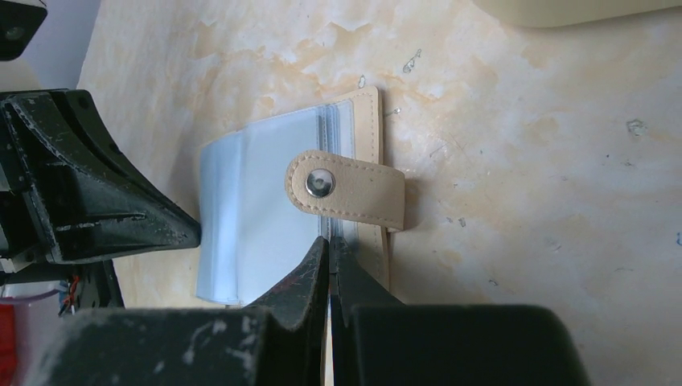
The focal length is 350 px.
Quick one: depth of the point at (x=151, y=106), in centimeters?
31.8 cm
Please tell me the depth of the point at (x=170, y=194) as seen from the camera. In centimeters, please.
27.5 cm
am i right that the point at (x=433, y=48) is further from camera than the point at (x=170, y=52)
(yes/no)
no
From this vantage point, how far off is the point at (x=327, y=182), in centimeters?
11.8 cm
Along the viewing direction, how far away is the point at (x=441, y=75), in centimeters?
13.2 cm
